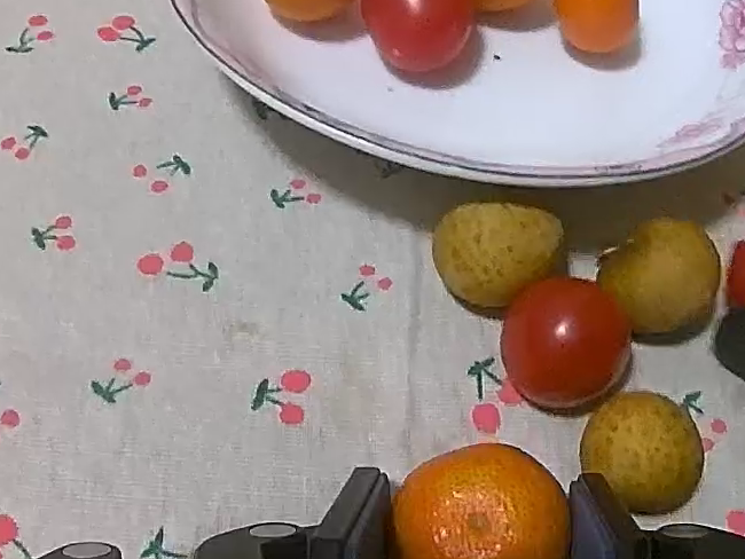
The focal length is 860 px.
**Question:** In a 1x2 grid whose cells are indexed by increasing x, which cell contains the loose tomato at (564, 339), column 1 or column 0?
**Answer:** column 1

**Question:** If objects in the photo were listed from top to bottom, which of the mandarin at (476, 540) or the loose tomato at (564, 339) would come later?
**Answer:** the mandarin

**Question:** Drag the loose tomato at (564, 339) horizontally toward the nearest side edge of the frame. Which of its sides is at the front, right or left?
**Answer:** right

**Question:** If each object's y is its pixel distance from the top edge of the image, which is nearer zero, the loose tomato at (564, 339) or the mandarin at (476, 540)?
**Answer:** the loose tomato

